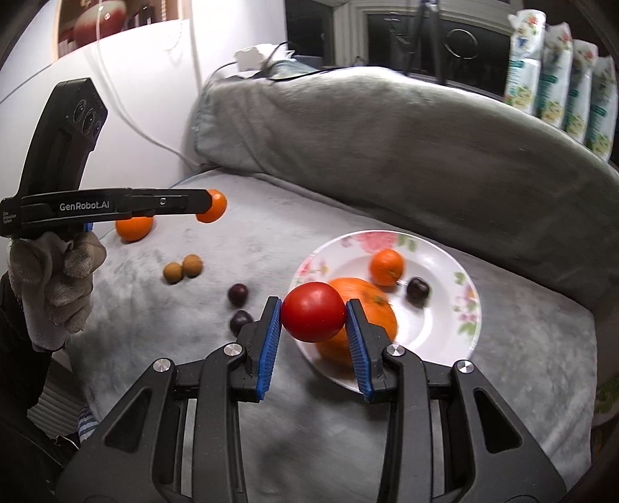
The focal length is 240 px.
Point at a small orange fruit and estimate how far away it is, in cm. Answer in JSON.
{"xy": [387, 262], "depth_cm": 22.2}
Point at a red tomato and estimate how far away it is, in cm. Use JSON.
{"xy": [312, 310], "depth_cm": 10.5}
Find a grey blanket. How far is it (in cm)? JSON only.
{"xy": [312, 442], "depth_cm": 13.1}
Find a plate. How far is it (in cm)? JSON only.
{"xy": [441, 332], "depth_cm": 18.2}
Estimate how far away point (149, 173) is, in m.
0.409
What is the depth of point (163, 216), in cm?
37.7
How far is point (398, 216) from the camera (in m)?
0.314
